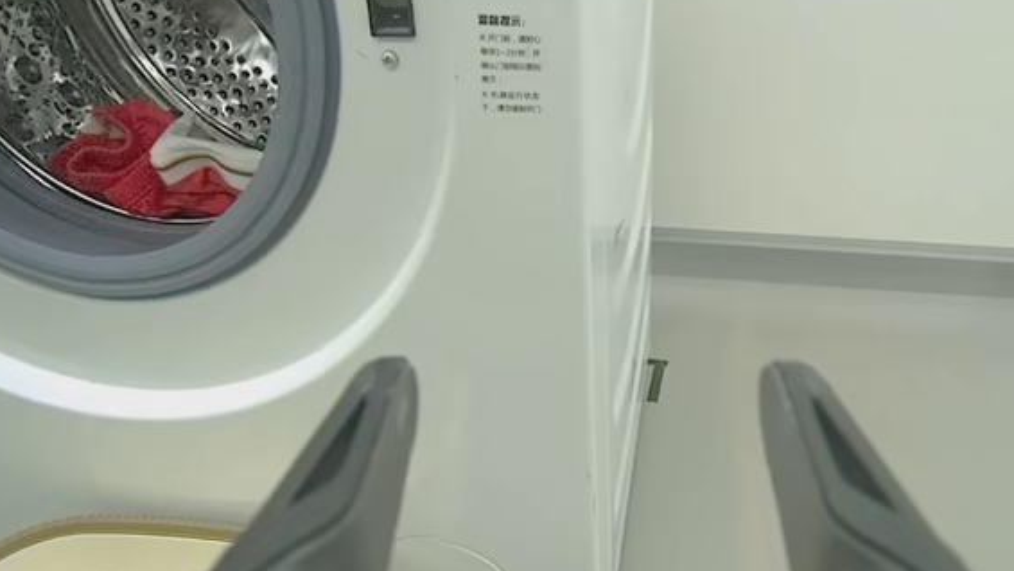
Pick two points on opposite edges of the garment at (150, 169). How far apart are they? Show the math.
True span ≈ 6.6 cm
Endpoints: (131, 213), (175, 116)
Span in the image = √((175 − 131)² + (213 − 116)²) = 107 px
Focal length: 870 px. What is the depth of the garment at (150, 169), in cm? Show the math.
Depth = focal length × true span ÷ span in the image = 870 × 6.6 ÷ 107 = 53.7 cm
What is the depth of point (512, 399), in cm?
48.2
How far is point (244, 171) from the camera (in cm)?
52.9
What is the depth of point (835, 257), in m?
1.180
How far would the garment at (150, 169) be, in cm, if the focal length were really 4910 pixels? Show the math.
Depth = focal length × true span ÷ span in the image = 4910 × 6.6 ÷ 107 = 302.9 cm
